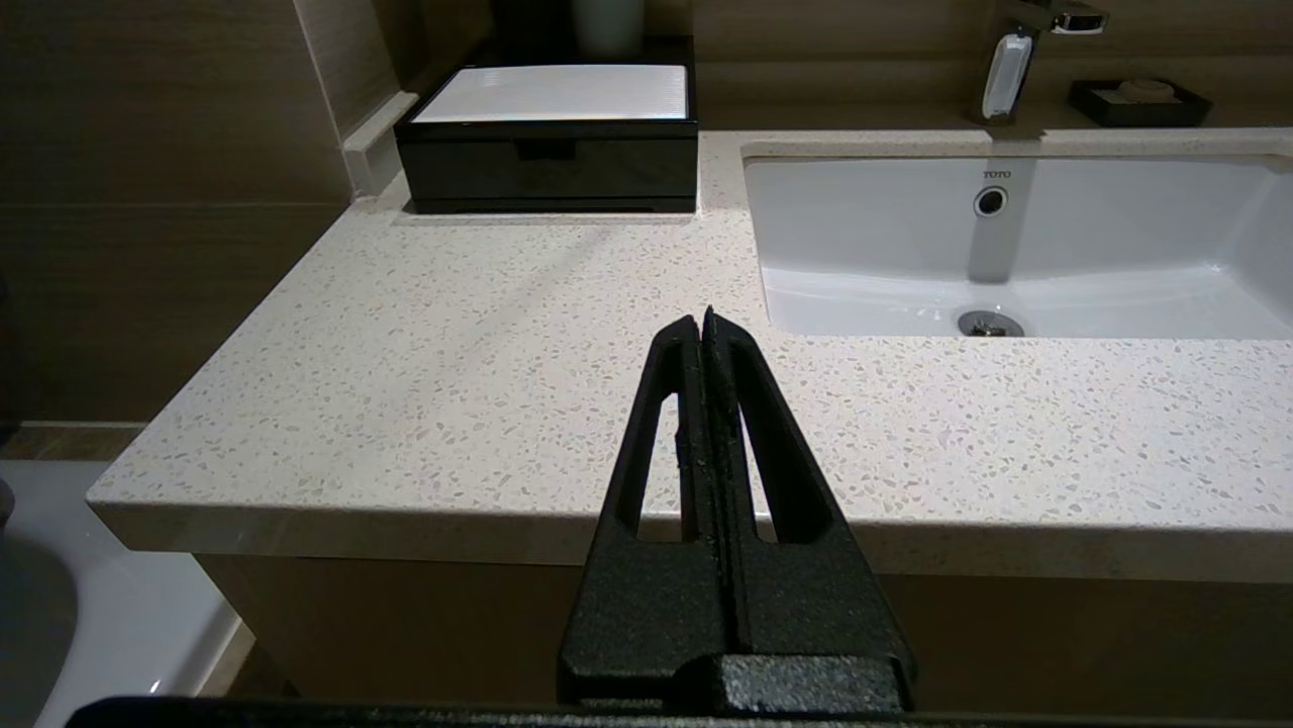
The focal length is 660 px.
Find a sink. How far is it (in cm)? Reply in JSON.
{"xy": [1192, 233], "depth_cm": 61.0}
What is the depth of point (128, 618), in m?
0.501
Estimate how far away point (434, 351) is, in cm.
37.4
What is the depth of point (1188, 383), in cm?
33.3
